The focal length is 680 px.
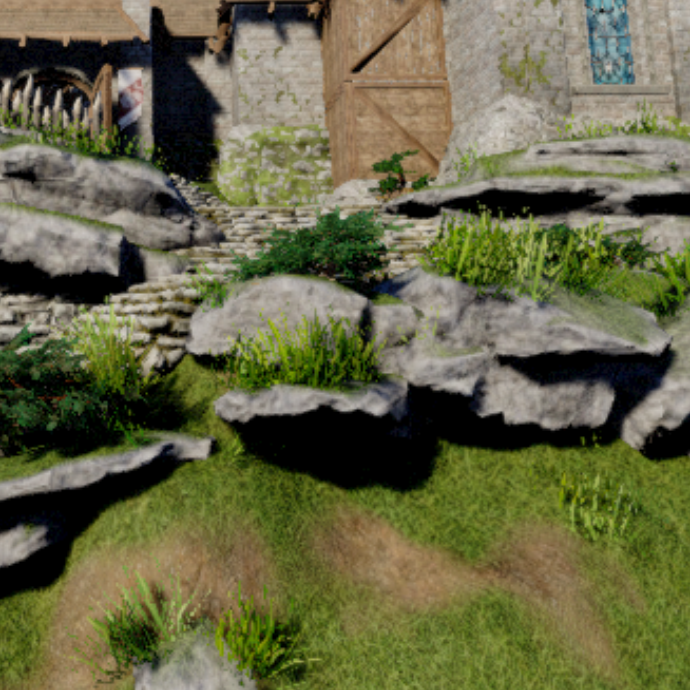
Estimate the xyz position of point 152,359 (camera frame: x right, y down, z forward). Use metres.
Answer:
(-2.49, 0.17, 8.58)

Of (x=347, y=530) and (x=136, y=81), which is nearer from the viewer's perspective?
(x=347, y=530)

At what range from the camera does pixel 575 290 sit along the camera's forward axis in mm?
8813

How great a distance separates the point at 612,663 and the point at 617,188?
34.0 ft

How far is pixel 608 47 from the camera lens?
57.1ft

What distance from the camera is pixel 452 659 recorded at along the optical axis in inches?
263

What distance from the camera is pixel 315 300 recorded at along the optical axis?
7317 mm

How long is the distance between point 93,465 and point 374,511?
303cm

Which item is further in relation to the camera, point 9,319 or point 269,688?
point 9,319

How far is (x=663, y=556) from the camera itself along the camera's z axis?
7856 millimetres

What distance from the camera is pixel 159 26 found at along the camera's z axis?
811 inches

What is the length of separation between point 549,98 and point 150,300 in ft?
36.8

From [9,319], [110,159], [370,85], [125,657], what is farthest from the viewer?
[370,85]

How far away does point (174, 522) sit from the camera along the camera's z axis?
6730mm

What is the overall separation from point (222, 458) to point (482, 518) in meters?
2.86

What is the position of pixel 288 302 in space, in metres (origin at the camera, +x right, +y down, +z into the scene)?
(-0.60, -0.45, 6.84)

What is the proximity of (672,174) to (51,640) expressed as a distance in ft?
46.4

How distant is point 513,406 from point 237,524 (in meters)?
3.47

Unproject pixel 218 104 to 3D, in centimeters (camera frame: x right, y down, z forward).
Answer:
(-462, -882, 2329)

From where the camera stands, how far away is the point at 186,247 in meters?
14.1

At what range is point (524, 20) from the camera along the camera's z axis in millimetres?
16297

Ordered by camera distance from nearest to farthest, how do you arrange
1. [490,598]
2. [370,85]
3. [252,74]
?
1. [490,598]
2. [370,85]
3. [252,74]

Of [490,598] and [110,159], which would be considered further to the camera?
[110,159]
